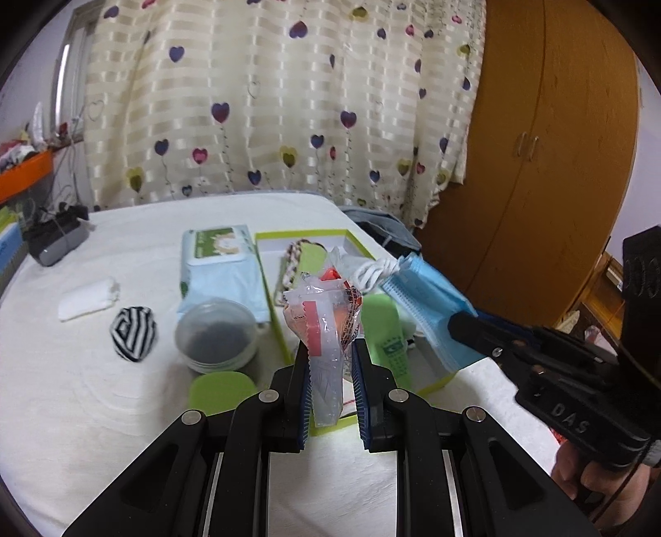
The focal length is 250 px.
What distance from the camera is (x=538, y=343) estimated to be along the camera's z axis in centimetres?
11.5

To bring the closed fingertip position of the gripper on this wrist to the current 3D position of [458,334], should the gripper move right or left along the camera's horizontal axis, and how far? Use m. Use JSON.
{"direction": "right", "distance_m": 0.077}

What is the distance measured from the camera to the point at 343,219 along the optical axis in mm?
529

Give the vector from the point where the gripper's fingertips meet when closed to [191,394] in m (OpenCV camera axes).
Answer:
(-0.090, 0.039, 0.006)

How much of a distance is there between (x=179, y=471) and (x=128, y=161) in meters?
0.739

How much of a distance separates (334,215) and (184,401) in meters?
0.453

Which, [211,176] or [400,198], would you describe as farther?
[400,198]

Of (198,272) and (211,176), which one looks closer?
(198,272)

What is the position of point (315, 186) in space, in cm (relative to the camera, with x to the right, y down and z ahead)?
(-5.0, -31.5, 81.6)

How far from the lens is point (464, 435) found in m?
0.057

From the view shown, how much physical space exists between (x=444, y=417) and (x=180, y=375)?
226mm

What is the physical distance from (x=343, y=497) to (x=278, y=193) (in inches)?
23.28

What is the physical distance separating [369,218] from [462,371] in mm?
621

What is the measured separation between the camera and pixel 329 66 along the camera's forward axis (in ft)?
1.781

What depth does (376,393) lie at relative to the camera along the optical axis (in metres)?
0.079

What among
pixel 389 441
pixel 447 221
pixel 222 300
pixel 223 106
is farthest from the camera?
pixel 447 221

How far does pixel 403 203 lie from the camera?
1051mm

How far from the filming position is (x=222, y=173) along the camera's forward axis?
68.0 centimetres

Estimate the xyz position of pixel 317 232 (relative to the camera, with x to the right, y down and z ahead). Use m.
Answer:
(-0.020, -0.075, 0.393)

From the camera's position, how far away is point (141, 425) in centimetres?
14.7

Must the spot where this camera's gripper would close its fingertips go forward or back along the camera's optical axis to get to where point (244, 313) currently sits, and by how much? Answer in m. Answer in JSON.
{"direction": "forward", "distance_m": 0.071}

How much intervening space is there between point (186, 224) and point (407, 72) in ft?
2.821

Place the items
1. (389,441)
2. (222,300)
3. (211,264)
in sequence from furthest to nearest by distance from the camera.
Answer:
(211,264) > (222,300) > (389,441)

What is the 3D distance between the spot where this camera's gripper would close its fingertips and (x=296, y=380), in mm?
47

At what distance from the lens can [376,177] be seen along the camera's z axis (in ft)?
2.937

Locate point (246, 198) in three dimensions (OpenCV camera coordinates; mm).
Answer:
(-189, -187, 534)

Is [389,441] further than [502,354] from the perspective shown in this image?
No
